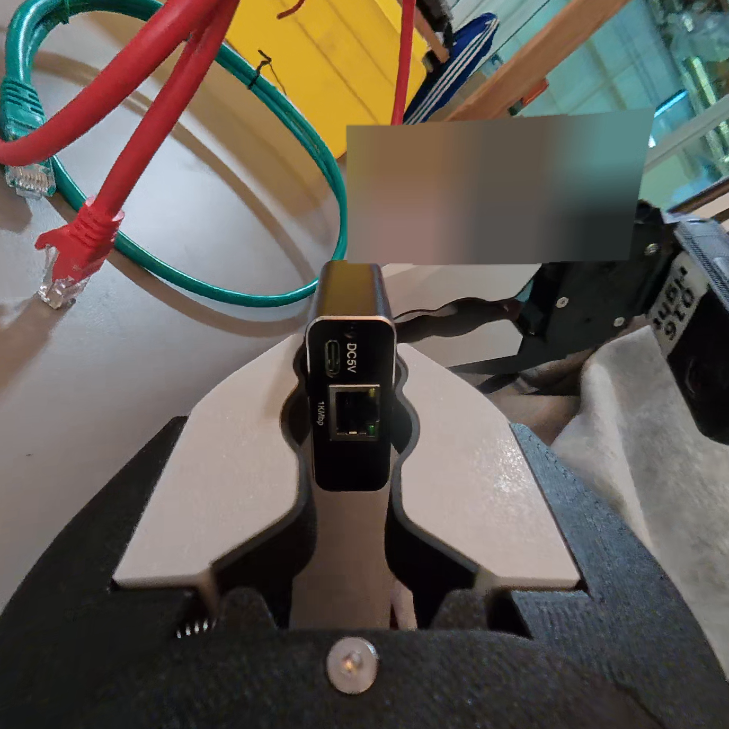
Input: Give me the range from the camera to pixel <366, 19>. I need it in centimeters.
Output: Approx. 31.4 cm
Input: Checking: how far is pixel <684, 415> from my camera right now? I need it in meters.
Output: Approx. 0.282 m
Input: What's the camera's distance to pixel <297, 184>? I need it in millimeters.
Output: Approx. 311 mm
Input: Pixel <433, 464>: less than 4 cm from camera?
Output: No
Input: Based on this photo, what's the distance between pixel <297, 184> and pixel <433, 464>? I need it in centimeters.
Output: Approx. 28.1 cm
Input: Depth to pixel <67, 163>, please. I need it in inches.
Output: Approx. 6.5 in
